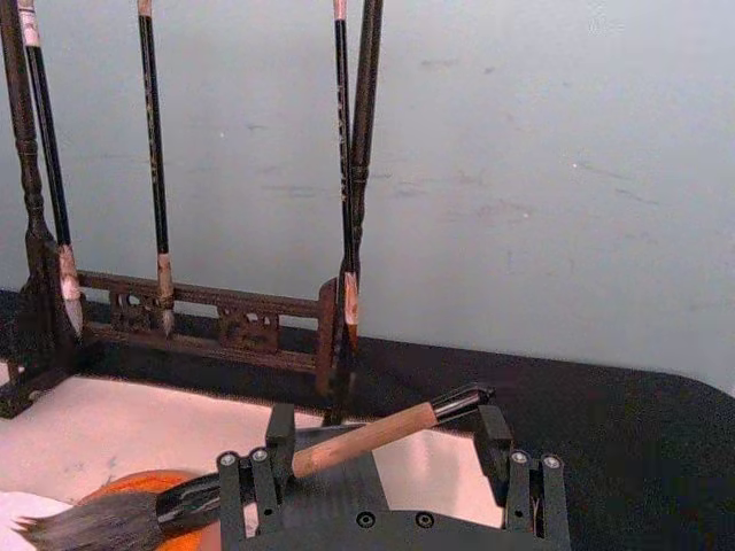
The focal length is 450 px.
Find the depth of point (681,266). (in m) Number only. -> 0.444
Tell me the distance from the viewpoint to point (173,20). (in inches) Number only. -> 17.1
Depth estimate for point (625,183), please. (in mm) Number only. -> 426
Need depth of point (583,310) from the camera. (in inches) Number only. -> 18.7
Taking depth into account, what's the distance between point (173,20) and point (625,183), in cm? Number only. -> 46.1
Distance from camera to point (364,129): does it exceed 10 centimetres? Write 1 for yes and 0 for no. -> 1
